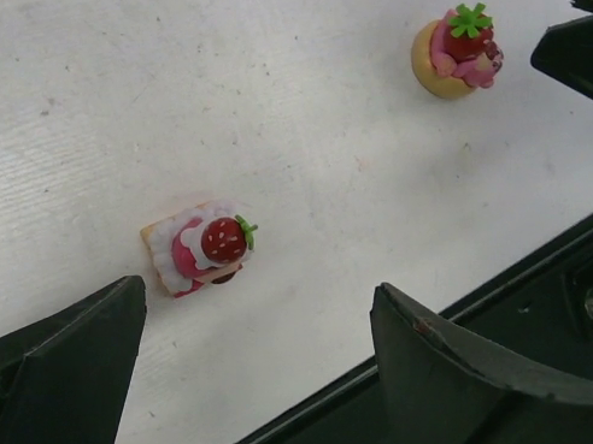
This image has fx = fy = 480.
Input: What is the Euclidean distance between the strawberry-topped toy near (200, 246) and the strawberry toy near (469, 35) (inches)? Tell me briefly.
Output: Around 8.8 in.
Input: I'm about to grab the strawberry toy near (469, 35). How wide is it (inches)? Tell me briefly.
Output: My estimate is 1.2 in.
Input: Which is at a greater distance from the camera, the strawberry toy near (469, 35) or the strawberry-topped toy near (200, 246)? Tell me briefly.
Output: I'd go with the strawberry toy.
